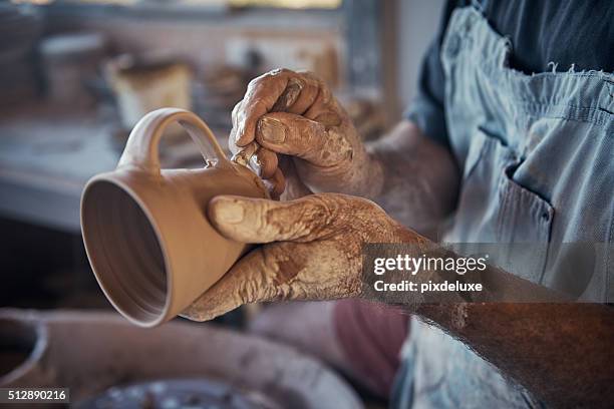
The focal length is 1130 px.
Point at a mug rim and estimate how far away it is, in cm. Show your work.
Pixel: (160, 240)
Opposite edges: (105, 173), (156, 324)
Apparent size = √((156 - 105)² + (324 - 173)²) = 159 px
Physical size ≈ 8.3 cm
Depth = focal length · physical size / apparent size = 1130 · 8.3 / 159 = 59.0 cm
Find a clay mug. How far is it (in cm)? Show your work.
Pixel: (160, 223)
Opposite edges: (133, 321), (190, 112)
Apparent size = √((190 - 133)² + (321 - 112)²) = 217 px
Physical size ≈ 12.0 cm
Depth = focal length · physical size / apparent size = 1130 · 12.0 / 217 = 62.5 cm
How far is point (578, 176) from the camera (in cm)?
68.1
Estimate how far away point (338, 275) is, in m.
0.636
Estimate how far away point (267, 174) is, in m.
0.688
